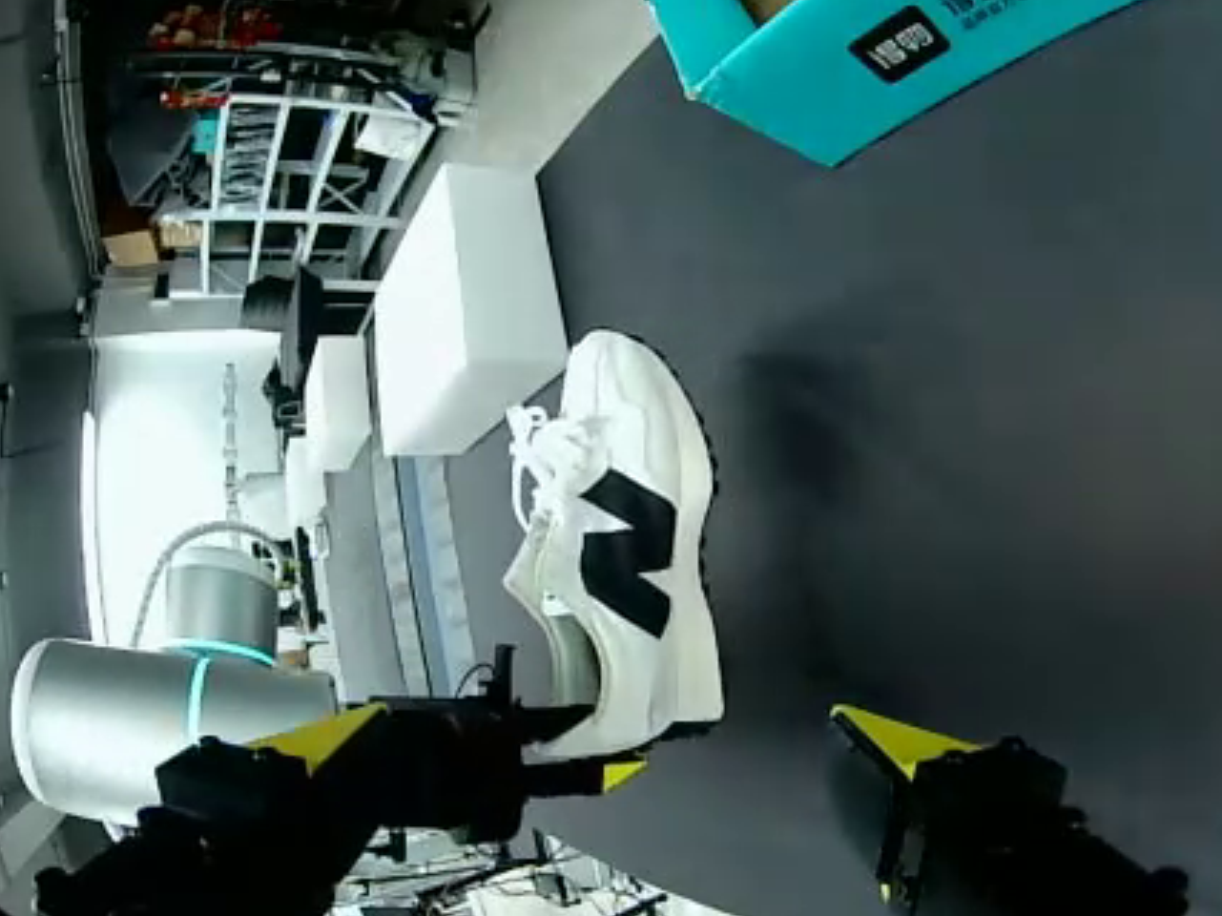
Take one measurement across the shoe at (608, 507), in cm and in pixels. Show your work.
Real span: about 28.1 cm
Edge pixels: (600, 333), (620, 751)
Span in pixels = sqrt((620 - 600)^2 + (751 - 333)^2) = 418 px
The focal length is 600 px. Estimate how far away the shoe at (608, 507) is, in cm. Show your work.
Depth = focal length * real span / span in pixels = 600 * 28.1 / 418 = 40.3 cm
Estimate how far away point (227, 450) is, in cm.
351.2
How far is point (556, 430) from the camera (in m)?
0.398
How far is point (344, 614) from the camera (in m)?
2.205
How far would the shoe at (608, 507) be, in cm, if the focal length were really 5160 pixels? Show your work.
Depth = focal length * real span / span in pixels = 5160 * 28.1 / 418 = 346.9 cm
